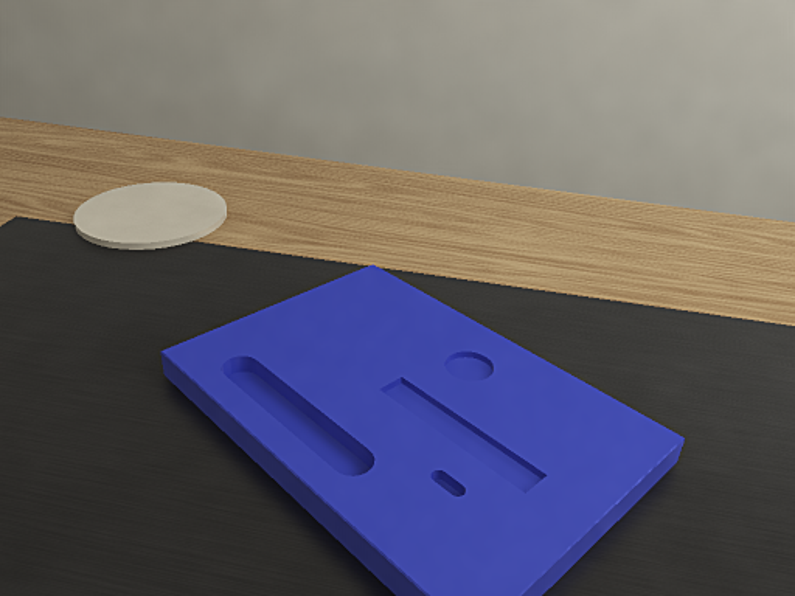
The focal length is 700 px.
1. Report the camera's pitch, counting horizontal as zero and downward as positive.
31°
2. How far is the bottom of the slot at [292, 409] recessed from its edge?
0.8cm
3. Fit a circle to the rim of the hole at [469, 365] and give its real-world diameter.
2.0cm
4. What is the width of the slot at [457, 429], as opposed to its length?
1.2cm
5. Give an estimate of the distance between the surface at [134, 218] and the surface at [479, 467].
27.1cm
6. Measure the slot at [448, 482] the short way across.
0.6cm
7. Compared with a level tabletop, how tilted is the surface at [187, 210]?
0°
